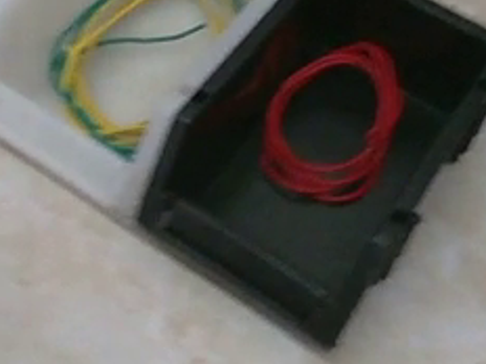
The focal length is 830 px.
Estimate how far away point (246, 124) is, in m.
0.467
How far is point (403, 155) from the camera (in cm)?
48.1
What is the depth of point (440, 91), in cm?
48.3
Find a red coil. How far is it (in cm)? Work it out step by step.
Location: (340, 180)
Opposite edges: (274, 97), (390, 138)
Apparent size = sqrt((390 - 274)**2 + (138 - 97)**2) = 123 px
Real size ~ 7.2 cm
Distance = focal length * real size / apparent size = 830 * 7.2 / 123 = 48.6 cm
